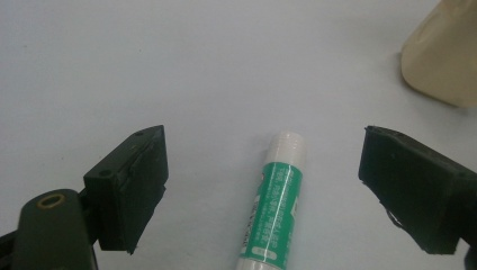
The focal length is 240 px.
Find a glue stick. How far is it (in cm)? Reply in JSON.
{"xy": [275, 203], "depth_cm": 13.3}
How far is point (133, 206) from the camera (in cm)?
7.2
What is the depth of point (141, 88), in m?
0.189
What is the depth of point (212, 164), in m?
0.165
